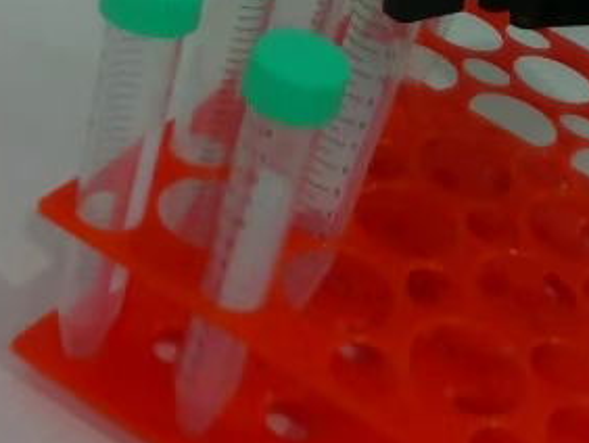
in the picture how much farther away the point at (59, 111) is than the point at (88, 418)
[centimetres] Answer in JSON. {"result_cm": 8.9}
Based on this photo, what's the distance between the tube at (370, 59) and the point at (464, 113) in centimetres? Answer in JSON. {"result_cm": 9.1}
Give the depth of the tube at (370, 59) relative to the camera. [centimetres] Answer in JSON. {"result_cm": 29.3}
